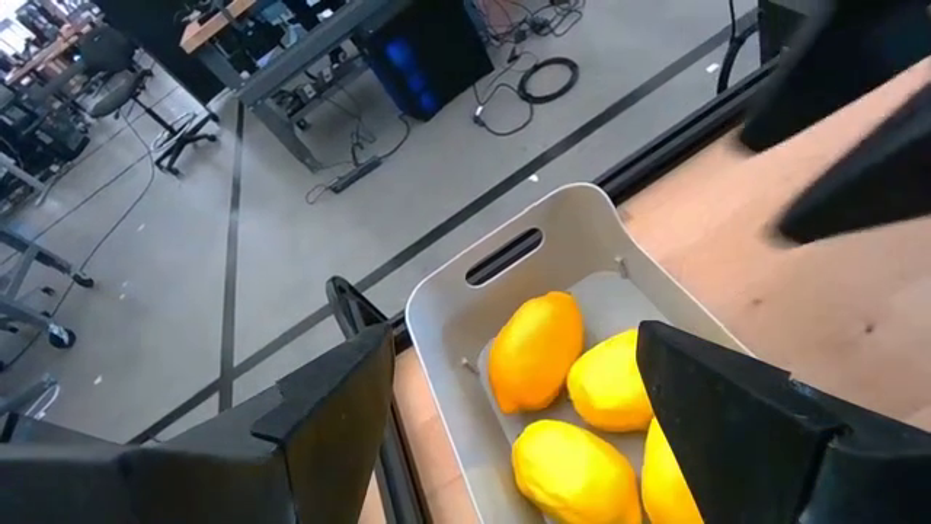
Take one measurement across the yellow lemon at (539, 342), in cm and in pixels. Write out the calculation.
Actual size ≈ 7.8 cm
Edges: (502, 409), (567, 294)
Size in pixels = √((567 - 502)² + (409 - 294)²) = 132 px
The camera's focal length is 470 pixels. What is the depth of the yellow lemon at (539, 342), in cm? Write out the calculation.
Distance = focal length · actual size / size in pixels = 470 · 7.8 / 132 = 27.8 cm
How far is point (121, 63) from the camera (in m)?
3.52
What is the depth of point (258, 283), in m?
2.17
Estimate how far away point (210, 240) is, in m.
2.66
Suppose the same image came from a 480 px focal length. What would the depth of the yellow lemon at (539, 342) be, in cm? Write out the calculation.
Distance = focal length · actual size / size in pixels = 480 · 7.8 / 132 = 28.4 cm
